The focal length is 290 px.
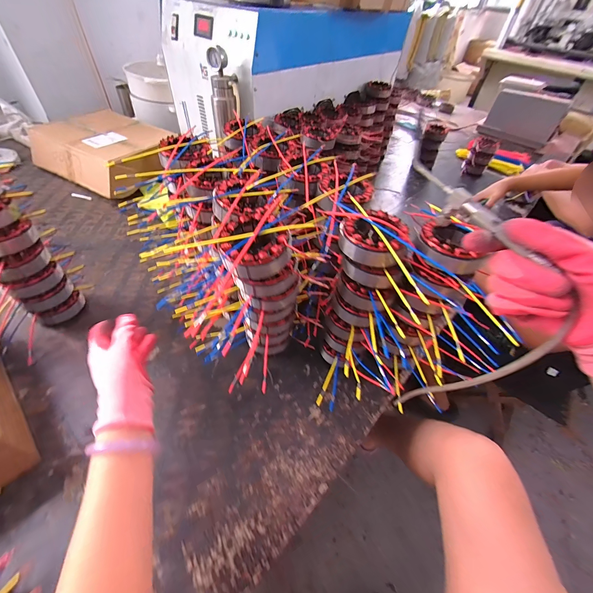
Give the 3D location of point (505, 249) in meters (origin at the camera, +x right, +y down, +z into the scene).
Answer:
(0.174, -0.040, 0.238)

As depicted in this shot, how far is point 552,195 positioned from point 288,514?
106.6 cm

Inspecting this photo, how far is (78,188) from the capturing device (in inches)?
33.25

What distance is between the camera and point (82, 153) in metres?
0.80

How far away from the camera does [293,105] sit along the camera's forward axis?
808 millimetres

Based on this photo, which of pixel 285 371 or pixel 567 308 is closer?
pixel 567 308

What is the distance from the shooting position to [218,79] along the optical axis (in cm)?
66.1

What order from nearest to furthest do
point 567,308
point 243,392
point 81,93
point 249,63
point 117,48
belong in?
point 567,308
point 243,392
point 249,63
point 81,93
point 117,48

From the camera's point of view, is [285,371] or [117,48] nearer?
[285,371]

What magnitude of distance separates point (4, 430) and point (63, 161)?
81.3 centimetres

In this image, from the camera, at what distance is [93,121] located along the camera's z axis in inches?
36.64

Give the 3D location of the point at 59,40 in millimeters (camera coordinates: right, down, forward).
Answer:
(-805, -869, 971)

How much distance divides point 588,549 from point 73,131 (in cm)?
189.3

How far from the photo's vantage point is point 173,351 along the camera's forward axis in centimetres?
51.8

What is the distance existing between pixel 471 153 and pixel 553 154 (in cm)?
60.0

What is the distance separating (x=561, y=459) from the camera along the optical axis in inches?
37.03

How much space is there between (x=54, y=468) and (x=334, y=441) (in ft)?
1.28

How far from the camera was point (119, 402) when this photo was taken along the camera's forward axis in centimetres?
30.3

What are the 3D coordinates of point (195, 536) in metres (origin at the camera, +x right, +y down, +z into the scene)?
(-0.124, 0.295, 0.351)

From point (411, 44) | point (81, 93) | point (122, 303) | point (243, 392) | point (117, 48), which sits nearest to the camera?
point (243, 392)

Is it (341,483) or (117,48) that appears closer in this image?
(341,483)

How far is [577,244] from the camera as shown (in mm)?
206

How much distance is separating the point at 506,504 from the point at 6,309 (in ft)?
2.65
